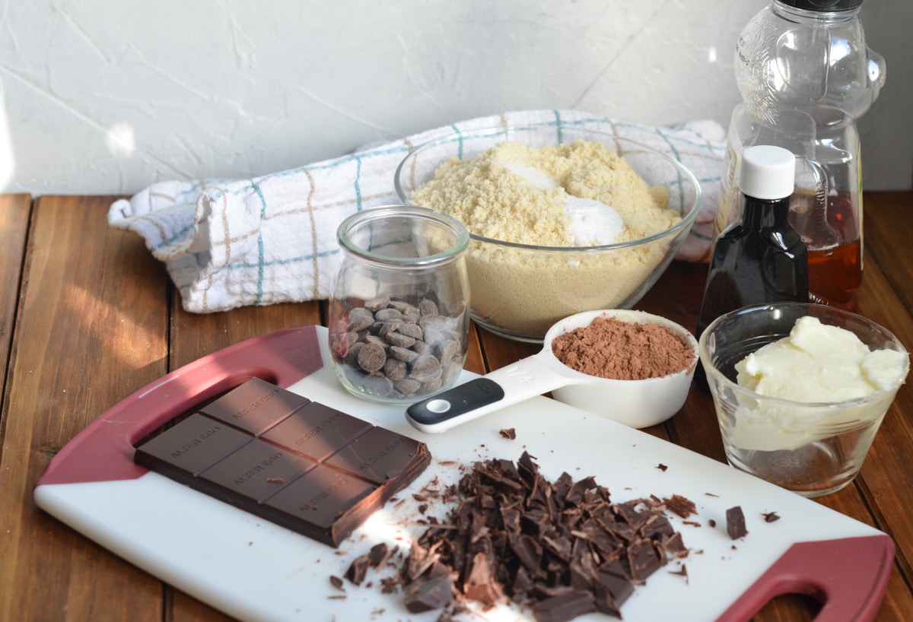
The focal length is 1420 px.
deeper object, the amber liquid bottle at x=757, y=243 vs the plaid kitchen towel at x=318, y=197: the plaid kitchen towel
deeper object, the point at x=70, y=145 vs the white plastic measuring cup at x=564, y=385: the point at x=70, y=145
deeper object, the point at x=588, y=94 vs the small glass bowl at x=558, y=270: the point at x=588, y=94
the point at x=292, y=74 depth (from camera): 1.081 metres
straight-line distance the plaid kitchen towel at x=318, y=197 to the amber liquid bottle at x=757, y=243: 0.317 metres
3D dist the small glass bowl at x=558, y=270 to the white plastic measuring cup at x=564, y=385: 0.082 metres
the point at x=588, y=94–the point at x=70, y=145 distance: 0.405 metres
